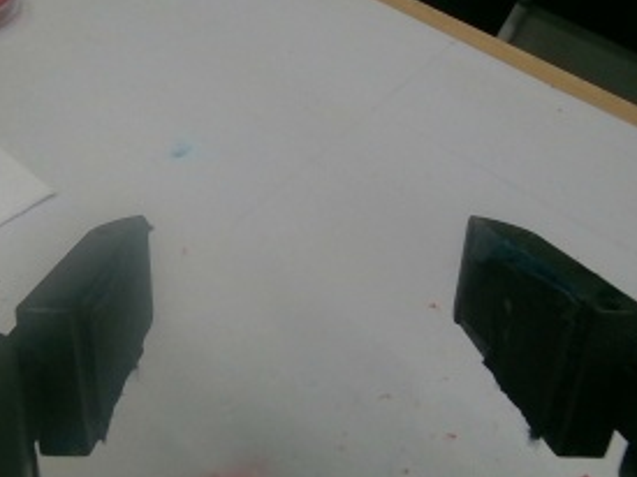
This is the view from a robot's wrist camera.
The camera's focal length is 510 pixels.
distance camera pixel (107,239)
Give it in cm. Approx. 8.5 cm
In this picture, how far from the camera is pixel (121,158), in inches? Approx. 8.4 in
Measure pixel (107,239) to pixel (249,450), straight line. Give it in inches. Approx. 3.5 in
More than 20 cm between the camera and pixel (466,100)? Yes
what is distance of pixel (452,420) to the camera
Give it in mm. Approx. 176 mm
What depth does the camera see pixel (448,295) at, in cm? Approx. 21.5 cm
